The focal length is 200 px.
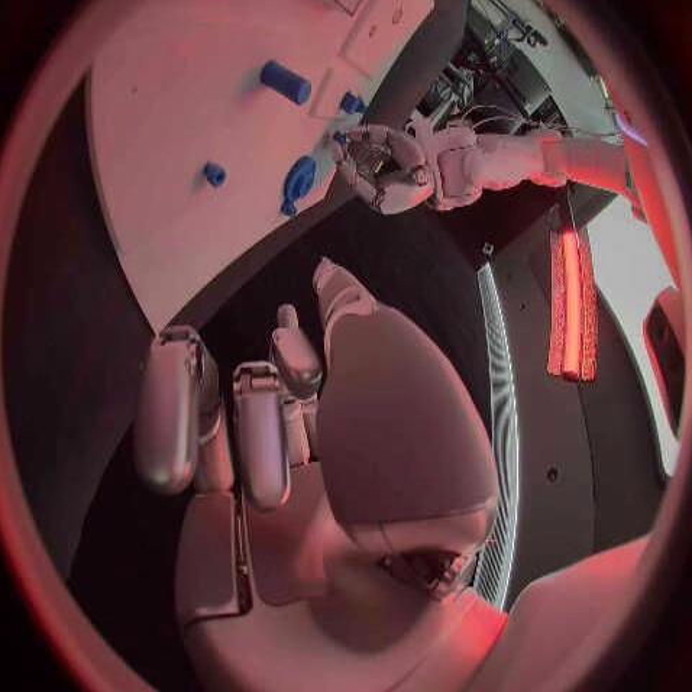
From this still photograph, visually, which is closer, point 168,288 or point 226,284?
point 168,288

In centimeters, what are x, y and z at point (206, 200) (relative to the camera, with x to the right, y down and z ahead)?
(-12.4, -10.5, 12.8)

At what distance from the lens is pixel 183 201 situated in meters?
0.105

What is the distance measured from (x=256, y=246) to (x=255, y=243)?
12 millimetres

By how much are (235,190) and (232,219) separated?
34mm

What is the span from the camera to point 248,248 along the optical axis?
0.261 meters

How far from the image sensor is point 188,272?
0.165 m

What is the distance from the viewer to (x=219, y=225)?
0.167 meters

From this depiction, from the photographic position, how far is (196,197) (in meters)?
0.115

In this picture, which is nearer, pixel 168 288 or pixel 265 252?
pixel 168 288

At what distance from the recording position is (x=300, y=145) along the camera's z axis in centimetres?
19.5

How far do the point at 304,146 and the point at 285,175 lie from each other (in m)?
0.041

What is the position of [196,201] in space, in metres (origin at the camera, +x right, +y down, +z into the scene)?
(-0.127, -0.098, 0.118)

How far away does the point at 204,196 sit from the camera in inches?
4.84

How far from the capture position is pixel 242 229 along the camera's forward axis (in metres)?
0.215

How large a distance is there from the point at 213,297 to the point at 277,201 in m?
0.153

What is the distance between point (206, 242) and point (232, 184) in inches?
2.26

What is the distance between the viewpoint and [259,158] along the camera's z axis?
0.153 m

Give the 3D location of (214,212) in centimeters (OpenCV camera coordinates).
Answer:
(-12.9, -10.6, 14.8)

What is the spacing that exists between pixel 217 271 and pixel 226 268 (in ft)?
0.091
